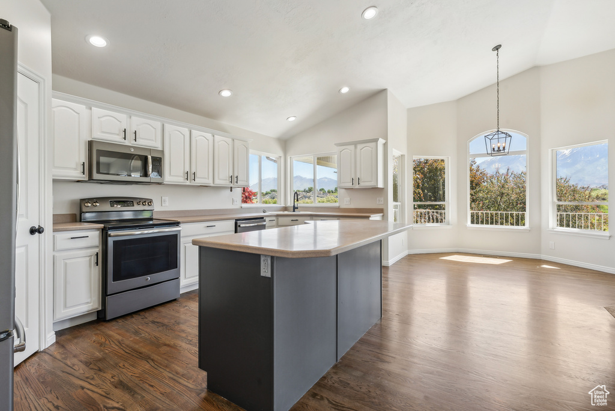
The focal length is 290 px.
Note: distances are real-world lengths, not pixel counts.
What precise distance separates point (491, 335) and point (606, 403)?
2.73ft

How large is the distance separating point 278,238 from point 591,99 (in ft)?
19.2

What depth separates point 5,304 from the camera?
0.84 metres

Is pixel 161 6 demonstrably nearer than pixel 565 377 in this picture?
No

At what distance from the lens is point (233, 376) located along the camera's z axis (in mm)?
1611

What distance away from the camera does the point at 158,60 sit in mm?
3113

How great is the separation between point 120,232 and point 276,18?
2.64 metres

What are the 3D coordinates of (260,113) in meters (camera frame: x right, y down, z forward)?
(-0.77, -1.53, 4.78)

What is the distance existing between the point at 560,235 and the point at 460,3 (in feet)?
14.2

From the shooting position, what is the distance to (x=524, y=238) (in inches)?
218

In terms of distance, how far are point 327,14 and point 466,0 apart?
165cm

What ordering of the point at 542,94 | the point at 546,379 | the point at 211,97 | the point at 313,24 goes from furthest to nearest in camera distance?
1. the point at 542,94
2. the point at 211,97
3. the point at 313,24
4. the point at 546,379

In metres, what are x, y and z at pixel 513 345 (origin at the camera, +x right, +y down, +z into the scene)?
(1.62, 1.09, 2.25)

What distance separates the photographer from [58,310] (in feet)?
8.00

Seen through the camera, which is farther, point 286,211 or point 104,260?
point 286,211

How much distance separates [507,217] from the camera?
5738 mm

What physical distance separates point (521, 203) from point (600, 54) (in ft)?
8.62

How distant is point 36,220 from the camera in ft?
6.97

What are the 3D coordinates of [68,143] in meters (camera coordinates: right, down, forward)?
(-2.27, -0.59, 2.73)

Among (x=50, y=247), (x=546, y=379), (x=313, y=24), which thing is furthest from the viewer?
(x=313, y=24)

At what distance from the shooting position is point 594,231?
468cm

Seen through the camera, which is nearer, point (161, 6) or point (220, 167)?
point (161, 6)

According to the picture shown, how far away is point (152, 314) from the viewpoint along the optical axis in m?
2.87
